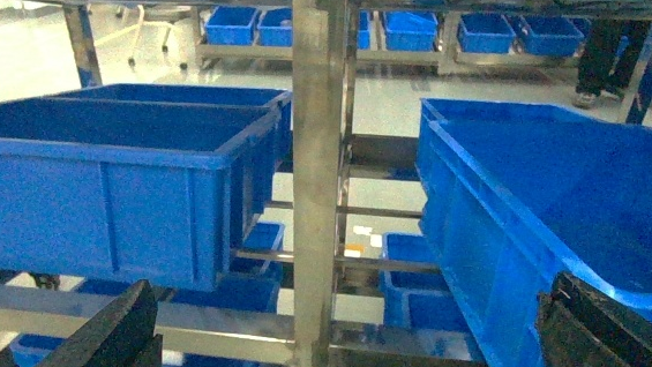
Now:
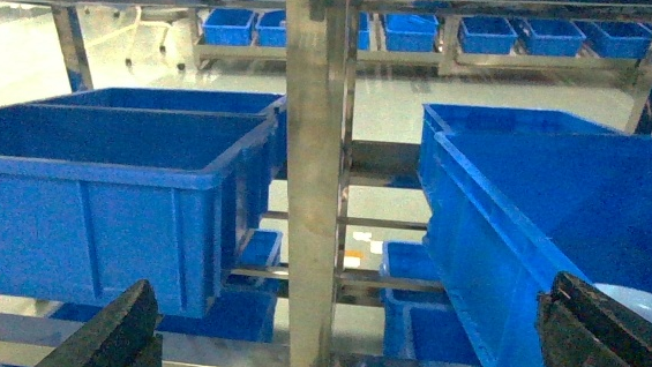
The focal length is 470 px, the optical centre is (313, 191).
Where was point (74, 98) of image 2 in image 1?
[86, 93]
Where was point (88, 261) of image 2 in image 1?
[107, 237]
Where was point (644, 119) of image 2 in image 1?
[633, 111]
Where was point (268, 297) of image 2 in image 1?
[271, 284]
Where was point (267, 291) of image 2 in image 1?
[270, 278]
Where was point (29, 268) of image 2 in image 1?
[51, 245]
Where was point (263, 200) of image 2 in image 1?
[268, 187]
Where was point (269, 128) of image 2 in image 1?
[273, 120]
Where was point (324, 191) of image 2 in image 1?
[326, 164]
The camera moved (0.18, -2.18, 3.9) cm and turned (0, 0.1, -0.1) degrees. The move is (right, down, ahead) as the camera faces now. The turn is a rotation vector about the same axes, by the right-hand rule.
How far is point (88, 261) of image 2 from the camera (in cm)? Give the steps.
Match in image 1: (107, 237)
Lens distortion: small
With the camera's turn undone = (107, 237) rotated by (0, -0.1, 0.1) degrees = (106, 237)
Shift in y = 237 − 261 = -24 px
Pixels from centre = 237 − 191 = 46 px
Depth = (focal length × move down − pixels from centre × move ahead) / shift = (470 × (-2.18) − 46 × 3.9) / (-24) = (-1024.6 − 179.4) / (-24) = -1204 / (-24) = 50.2 cm
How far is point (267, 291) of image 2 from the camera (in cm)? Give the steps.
Match in image 1: (270, 278)
Lens distortion: small
With the camera's turn undone = (270, 278) rotated by (0, -0.1, 0.1) degrees = (269, 278)
Shift in y = 278 − 291 = -13 px
Pixels from centre = 278 − 191 = 87 px
Depth = (focal length × move down − pixels from centre × move ahead) / shift = (470 × (-2.18) − 87 × 3.9) / (-13) = (-1024.6 − 339.3) / (-13) = -1363.9 / (-13) = 104.9 cm
